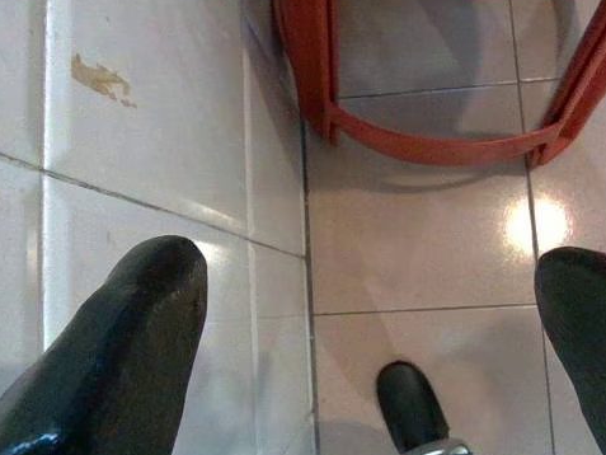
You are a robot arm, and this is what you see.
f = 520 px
distance camera the spot at pixel column 159, row 139
Measure in centimeters. A rough figure will do.
31cm

What's the distance between the spot at pixel column 384, row 89 and the spot at pixel column 339, row 225 (centimeters)? A rough figure will do.
20cm

Guess how far the spot at pixel column 339, row 225 is from the lens. Measure in centimeters. A rough figure will do.
69cm

what is distance of the spot at pixel column 384, row 89 to the camera
Measure in centimeters. A rough figure will do.
71cm

